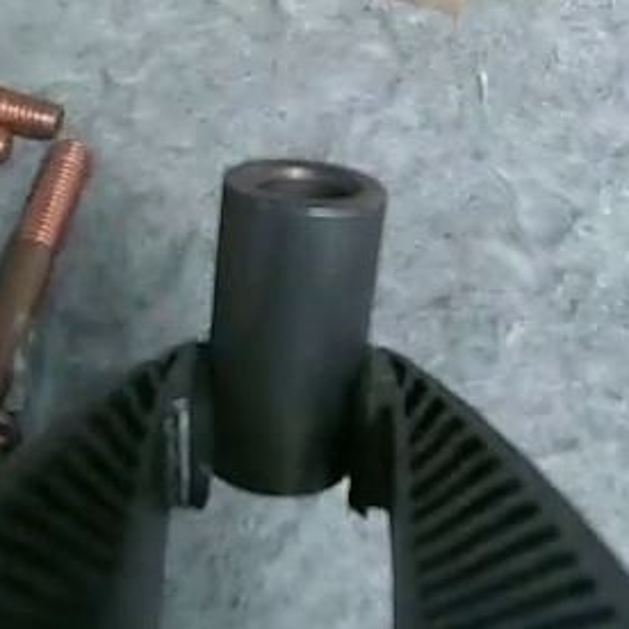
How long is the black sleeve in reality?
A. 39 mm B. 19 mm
A
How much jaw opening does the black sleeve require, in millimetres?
18 mm.
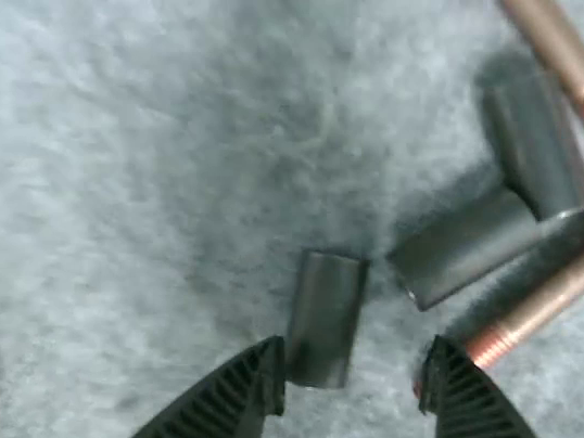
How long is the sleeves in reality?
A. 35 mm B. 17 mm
A
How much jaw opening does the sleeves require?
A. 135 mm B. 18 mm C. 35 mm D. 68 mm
B
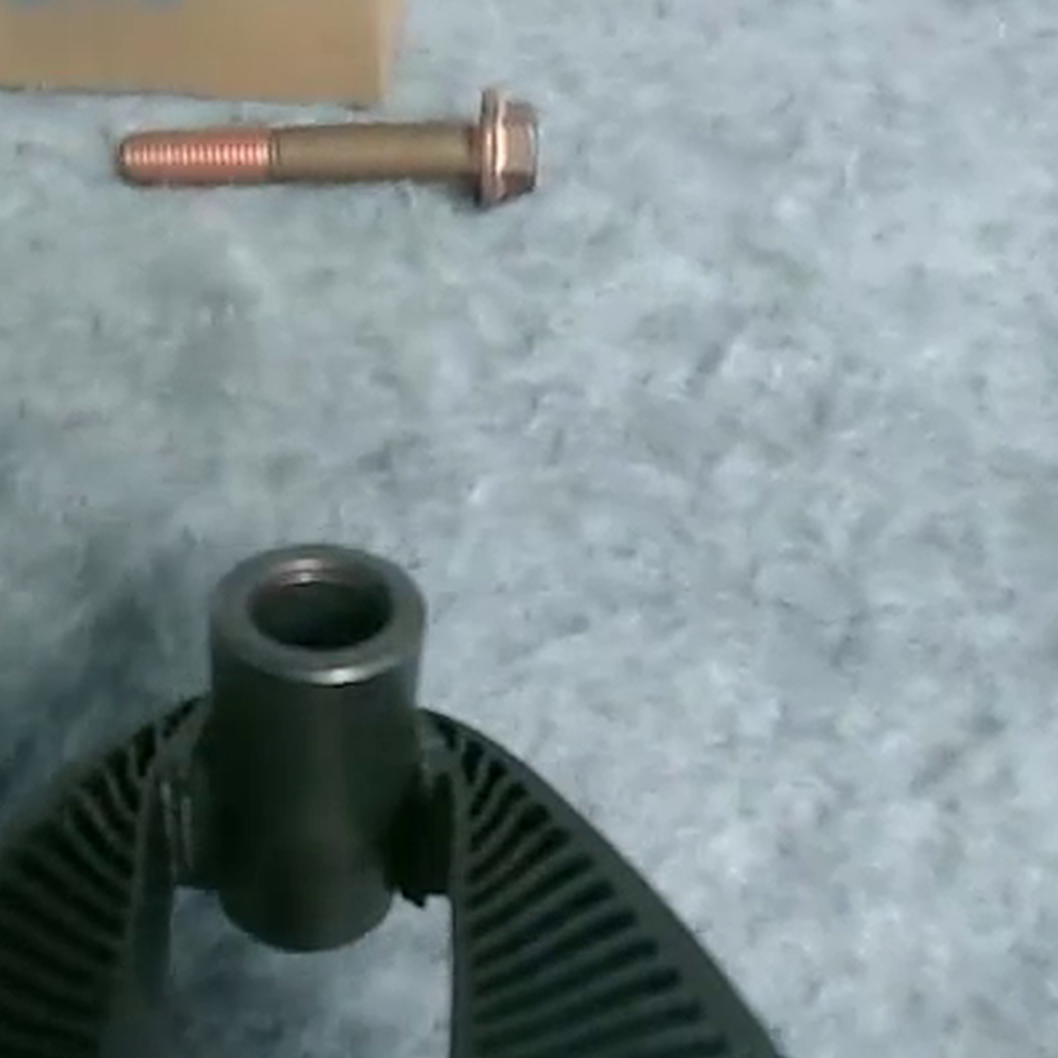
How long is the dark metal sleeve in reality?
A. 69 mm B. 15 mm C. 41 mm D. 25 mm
C
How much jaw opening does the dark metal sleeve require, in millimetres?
22 mm.
